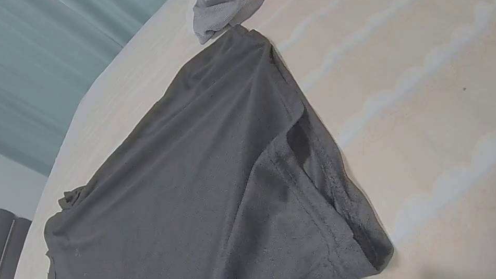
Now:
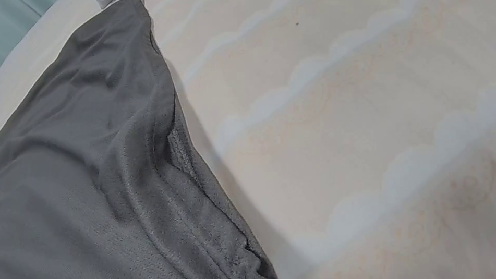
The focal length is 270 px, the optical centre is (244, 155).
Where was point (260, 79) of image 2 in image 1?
[438, 152]
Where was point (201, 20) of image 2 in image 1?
[342, 71]
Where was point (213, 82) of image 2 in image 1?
[381, 150]
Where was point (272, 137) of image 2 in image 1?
[463, 223]
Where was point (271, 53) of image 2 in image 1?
[444, 123]
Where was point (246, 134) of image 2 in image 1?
[433, 216]
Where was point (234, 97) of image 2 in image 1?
[411, 171]
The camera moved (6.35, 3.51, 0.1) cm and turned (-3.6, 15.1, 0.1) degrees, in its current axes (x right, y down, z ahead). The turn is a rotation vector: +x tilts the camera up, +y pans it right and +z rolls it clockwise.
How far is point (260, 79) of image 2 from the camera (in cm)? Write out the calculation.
Match in image 1: (438, 152)
Lens distortion: too large to triangulate
Estimated depth ≈ 16.0 cm
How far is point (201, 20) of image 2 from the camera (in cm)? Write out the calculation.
Match in image 1: (342, 71)
Lens distortion: too large to triangulate
Estimated depth ≈ 22.6 cm
